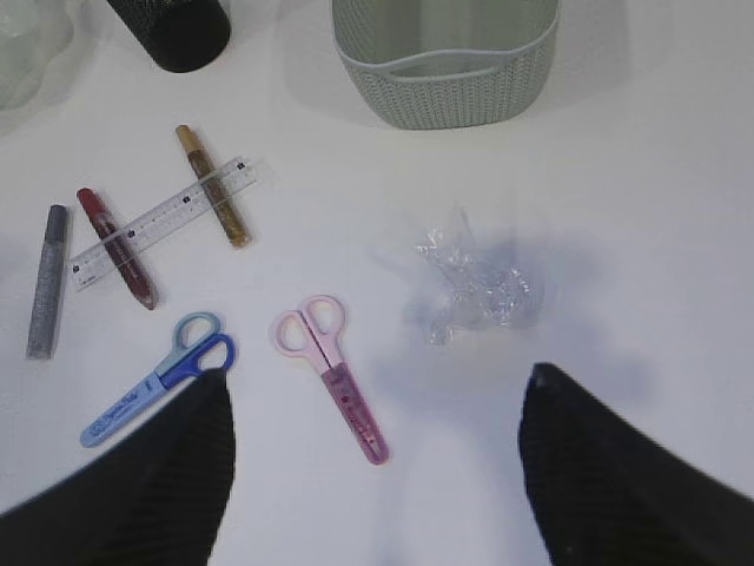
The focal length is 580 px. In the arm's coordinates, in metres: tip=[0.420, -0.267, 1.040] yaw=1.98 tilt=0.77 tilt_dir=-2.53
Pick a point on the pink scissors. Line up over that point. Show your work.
Pink scissors: at (336, 373)
Going straight down, the gripper lands at: (447, 427)
Error right in the image ≈ -0.072 m
Error up in the image ≈ 0.037 m
Image right, in the arm's axes = (cos(yaw), sin(yaw)) = (cos(1.98), sin(1.98)) = (-0.398, 0.917)
Image up, in the arm's axes = (-sin(yaw), cos(yaw)) = (-0.917, -0.398)
Move = error right × image right + error up × image up = -0.072 × (-0.398, 0.917) + 0.037 × (-0.917, -0.398) = (-0.005, -0.081) m
New position = tip + move = (0.420, -0.267) + (-0.005, -0.081) = (0.415, -0.348) m
Length of the move = √((-0.005)² + (-0.081)²) = 0.081 m
Lined up already (within 0.02 m)? 0.081 ≥ 0.02, so no
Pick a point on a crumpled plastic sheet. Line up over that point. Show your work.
Crumpled plastic sheet: at (477, 289)
Going straight down, the gripper lands at: (447, 427)
Error right in the image ≈ 0.025 m
Error up in the image ≈ 0.090 m
Image right, in the arm's axes = (cos(yaw), sin(yaw)) = (cos(1.98), sin(1.98)) = (-0.398, 0.917)
Image up, in the arm's axes = (-sin(yaw), cos(yaw)) = (-0.917, -0.398)
Move = error right × image right + error up × image up = 0.025 × (-0.398, 0.917) + 0.090 × (-0.917, -0.398) = (-0.092, -0.013) m
New position = tip + move = (0.420, -0.267) + (-0.092, -0.013) = (0.328, -0.280) m
Length of the move = √((-0.092)² + (-0.013)²) = 0.093 m
Lined up already (within 0.02 m)? 0.093 ≥ 0.02, so no
